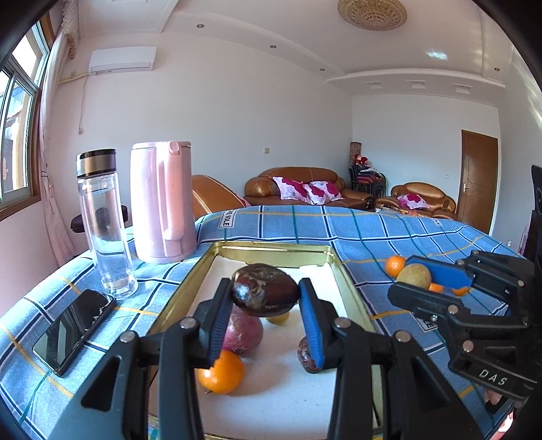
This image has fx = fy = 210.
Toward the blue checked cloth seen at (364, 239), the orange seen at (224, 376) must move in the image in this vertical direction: up.
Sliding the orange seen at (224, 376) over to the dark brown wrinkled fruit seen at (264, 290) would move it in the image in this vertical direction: up.
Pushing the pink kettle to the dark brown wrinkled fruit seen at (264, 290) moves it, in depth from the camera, closer
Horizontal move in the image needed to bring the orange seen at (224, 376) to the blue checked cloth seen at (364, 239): right.
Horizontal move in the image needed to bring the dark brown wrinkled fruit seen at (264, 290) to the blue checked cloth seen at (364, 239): right.
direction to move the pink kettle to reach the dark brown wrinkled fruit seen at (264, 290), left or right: right
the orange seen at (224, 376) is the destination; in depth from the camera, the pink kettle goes closer
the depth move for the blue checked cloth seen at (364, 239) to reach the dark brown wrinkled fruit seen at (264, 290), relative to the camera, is closer
